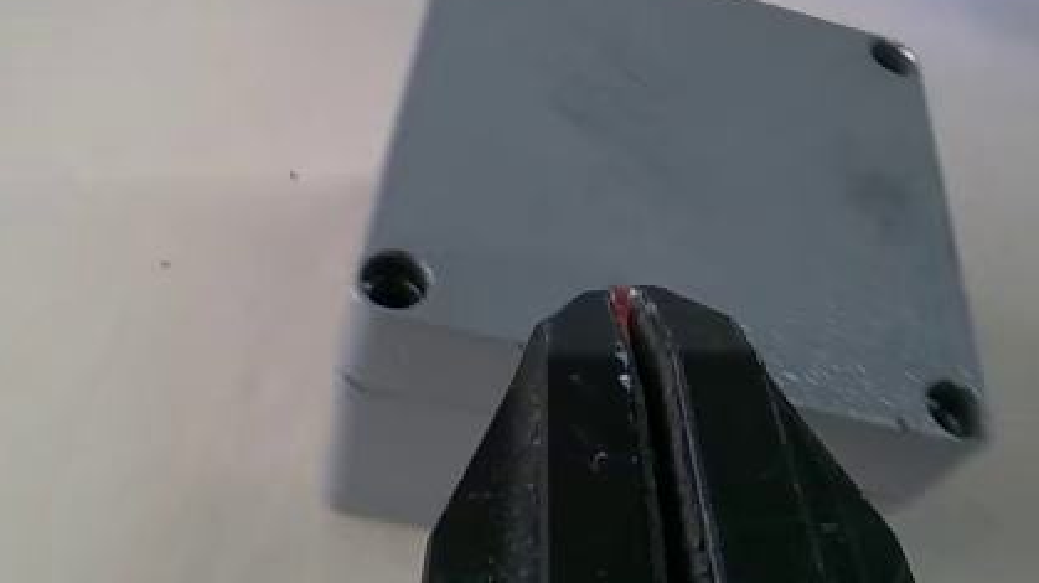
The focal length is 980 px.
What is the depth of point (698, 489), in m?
0.066
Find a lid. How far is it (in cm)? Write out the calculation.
Location: (693, 174)
Edge pixels: (401, 112), (953, 244)
Span in the image = sqrt((953 - 401)^2 + (244 - 112)^2) = 568 px
True span: about 7.6 cm
Distance from the camera = focal length * true span / span in the image = 980 * 7.6 / 568 = 13.1 cm
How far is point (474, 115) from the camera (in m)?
0.125
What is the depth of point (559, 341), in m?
0.084
